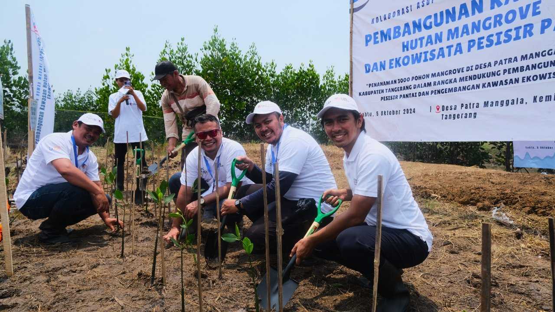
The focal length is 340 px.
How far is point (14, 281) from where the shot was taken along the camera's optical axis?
7.59 feet

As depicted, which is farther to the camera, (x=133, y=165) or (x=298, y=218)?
(x=133, y=165)

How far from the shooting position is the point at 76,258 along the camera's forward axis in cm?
274

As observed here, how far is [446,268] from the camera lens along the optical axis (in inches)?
101

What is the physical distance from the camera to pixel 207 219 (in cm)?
382

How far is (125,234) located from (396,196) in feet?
8.84

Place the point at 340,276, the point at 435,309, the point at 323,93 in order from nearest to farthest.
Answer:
the point at 435,309
the point at 340,276
the point at 323,93

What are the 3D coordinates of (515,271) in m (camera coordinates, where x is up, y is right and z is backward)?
(-0.85, 1.74, -2.47)

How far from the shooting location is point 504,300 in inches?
81.4

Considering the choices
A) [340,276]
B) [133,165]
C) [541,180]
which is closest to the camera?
[340,276]

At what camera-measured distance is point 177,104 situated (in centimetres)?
395

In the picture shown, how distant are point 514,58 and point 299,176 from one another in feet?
7.44

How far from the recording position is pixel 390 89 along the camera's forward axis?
401 cm

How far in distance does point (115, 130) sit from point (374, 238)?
13.9ft

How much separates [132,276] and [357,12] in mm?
3800

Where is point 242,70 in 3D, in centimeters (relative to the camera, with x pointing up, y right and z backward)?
(304, -125, -1206)

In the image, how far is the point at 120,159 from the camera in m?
4.91

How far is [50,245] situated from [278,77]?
11100mm

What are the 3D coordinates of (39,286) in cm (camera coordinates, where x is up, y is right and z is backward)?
(-87, -159, -226)

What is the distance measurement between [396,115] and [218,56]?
922 centimetres

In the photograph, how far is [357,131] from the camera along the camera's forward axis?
2141mm

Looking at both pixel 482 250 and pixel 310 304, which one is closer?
pixel 482 250

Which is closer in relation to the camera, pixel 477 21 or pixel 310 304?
pixel 310 304
